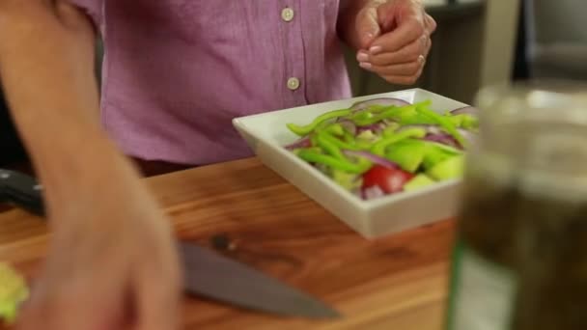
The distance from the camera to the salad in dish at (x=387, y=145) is 1083 millimeters.
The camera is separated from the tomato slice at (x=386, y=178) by 1025 millimeters.
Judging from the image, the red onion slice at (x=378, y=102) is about 68 millimeters long.
